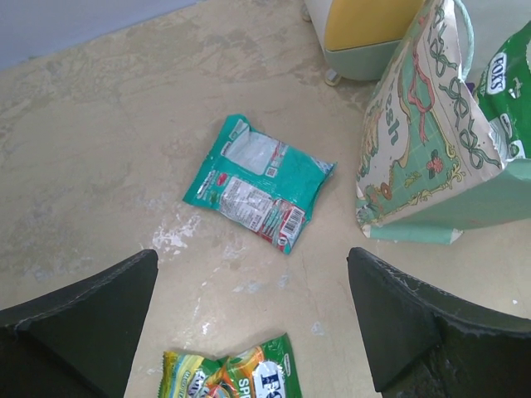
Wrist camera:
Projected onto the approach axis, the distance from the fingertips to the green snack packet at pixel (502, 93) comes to 6.7 in.
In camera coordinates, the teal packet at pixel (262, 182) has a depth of 15.6 in.
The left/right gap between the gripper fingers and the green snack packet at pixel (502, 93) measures 8.2 in to the right.
